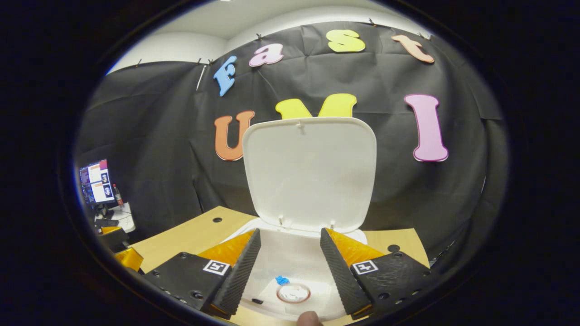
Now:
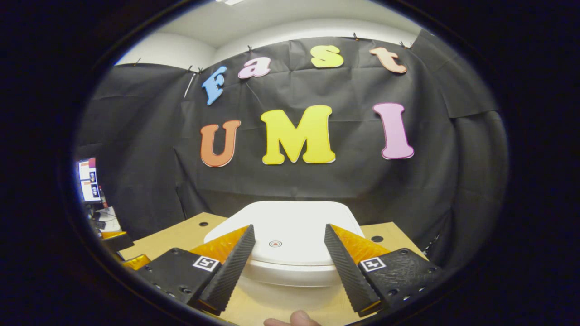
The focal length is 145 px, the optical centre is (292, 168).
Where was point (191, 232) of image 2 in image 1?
[206, 228]
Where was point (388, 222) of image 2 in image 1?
[408, 228]
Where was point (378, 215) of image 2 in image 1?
[400, 221]
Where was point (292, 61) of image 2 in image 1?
[307, 46]
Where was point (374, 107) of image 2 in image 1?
[405, 99]
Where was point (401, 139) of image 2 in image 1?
[435, 137]
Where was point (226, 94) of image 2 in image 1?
[238, 84]
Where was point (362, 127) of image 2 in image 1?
[392, 121]
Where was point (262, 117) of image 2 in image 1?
[277, 108]
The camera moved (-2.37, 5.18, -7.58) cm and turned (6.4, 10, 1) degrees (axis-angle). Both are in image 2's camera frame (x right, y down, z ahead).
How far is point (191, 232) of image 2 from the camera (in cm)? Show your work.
Match in image 1: (206, 228)
Lens distortion: too large to triangulate
Depth ≈ 53.1 cm
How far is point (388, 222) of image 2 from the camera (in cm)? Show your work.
Match in image 1: (408, 228)
Lens distortion: too large to triangulate
Depth ≈ 57.4 cm
